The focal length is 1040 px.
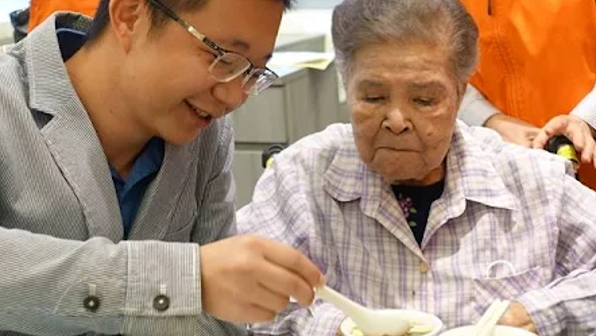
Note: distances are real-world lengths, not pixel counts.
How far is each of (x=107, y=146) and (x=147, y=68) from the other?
0.19m

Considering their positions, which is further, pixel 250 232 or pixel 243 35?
pixel 250 232

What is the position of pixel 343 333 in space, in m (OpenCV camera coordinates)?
(0.07, 0.27, 1.69)

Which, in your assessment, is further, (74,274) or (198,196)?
(198,196)

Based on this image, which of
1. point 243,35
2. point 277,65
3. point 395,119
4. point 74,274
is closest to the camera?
point 74,274

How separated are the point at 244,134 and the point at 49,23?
2.33m

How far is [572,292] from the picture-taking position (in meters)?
1.84

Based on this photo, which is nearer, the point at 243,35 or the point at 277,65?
the point at 243,35

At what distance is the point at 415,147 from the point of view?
1.97 metres

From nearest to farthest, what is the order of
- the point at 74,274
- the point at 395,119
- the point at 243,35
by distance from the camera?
the point at 74,274, the point at 243,35, the point at 395,119

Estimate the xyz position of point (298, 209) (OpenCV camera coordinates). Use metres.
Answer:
(0.00, 0.08, 2.03)

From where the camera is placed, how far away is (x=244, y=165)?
405cm

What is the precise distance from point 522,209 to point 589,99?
48cm

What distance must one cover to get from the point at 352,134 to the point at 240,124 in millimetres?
1986

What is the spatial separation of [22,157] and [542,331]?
92 cm

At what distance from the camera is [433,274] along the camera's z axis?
1.95m

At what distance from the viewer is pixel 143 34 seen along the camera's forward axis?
5.31 ft

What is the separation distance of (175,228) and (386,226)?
0.43m

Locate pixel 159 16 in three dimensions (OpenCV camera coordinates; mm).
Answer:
(-213, -233, 1595)

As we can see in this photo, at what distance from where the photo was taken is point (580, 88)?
8.05 ft

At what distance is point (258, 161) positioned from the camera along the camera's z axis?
4.02 metres

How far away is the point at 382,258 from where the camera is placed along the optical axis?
1.98m

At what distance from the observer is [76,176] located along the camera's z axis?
1613mm
